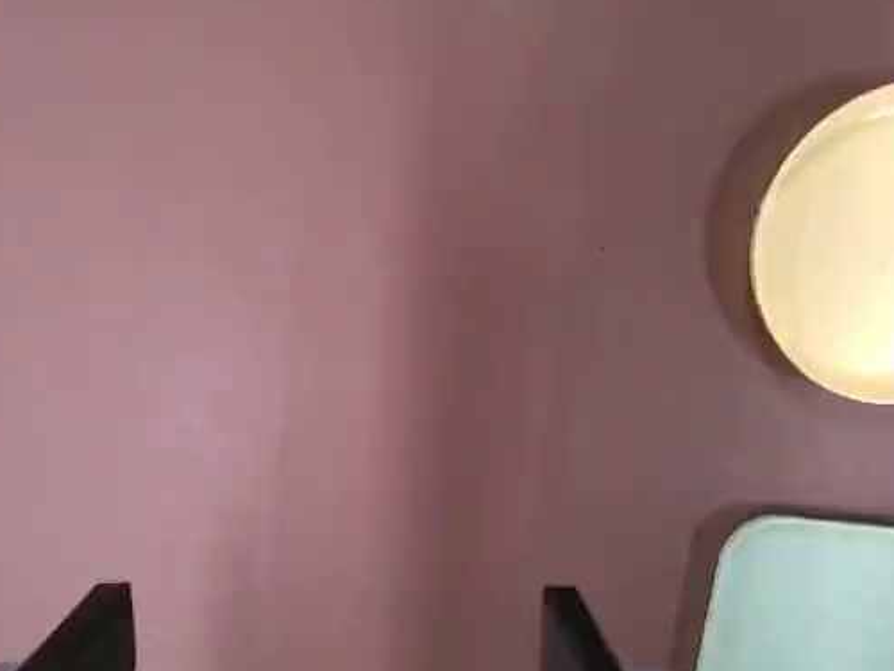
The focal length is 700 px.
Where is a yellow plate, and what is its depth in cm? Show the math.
Pixel: (850, 235)
Edge pixels: (849, 102), (849, 396)
Size in the image = 396 - 102 = 294 px
Real size ~ 17.1 cm
Depth = focal length * real size / size in the image = 700 * 17.1 / 294 = 40.7 cm
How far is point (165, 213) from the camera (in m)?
0.416
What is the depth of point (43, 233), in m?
0.417
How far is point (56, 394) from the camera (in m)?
0.432
